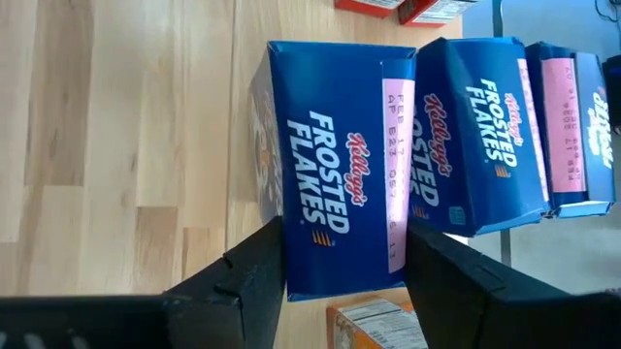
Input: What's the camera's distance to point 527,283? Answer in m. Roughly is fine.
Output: That's 0.06 meters.
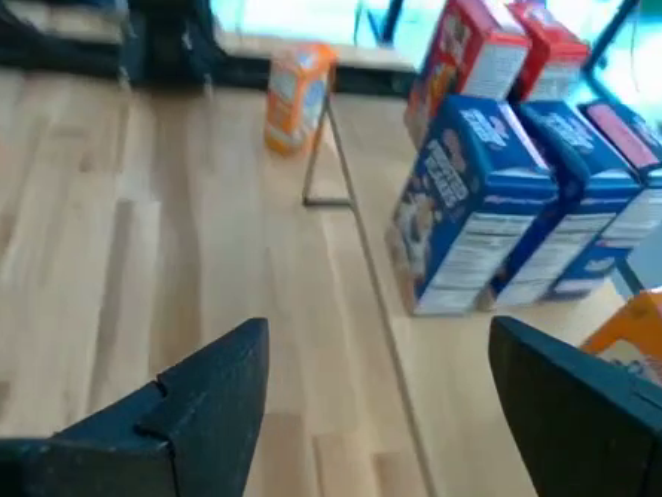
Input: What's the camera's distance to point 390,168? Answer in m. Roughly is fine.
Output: That's 0.41 meters.
